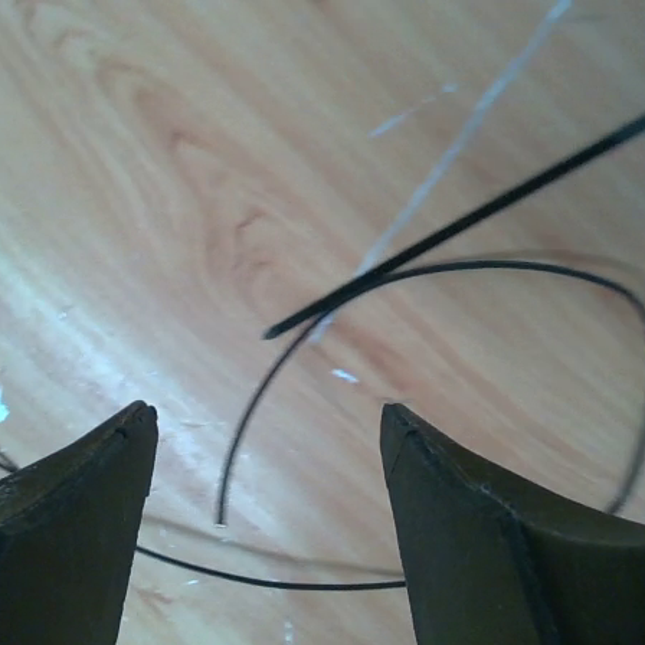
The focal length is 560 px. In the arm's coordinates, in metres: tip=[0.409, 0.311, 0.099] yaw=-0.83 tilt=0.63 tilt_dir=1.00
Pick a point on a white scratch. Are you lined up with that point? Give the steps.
White scratch: at (544, 28)
Where the gripper would land, going straight down: (290, 341)
Gap right in the image ≈ 0.081 m
Gap up in the image ≈ 0.110 m
Image right, in the arm's axes = (cos(yaw), sin(yaw)) = (cos(-0.83), sin(-0.83)) = (0.675, -0.738)
Image up, in the arm's axes = (-sin(yaw), cos(yaw)) = (0.738, 0.675)
Move = gap right × image right + gap up × image up = 0.081 × (0.675, -0.738) + 0.110 × (0.738, 0.675) = (0.136, 0.014) m
Goal = tip + move = (0.409, 0.311) + (0.136, 0.014) = (0.545, 0.325) m
Length of the move = √(0.136² + 0.014²) = 0.137 m
Lined up (within 0.02 m)? 0.137 ≥ 0.02, so no
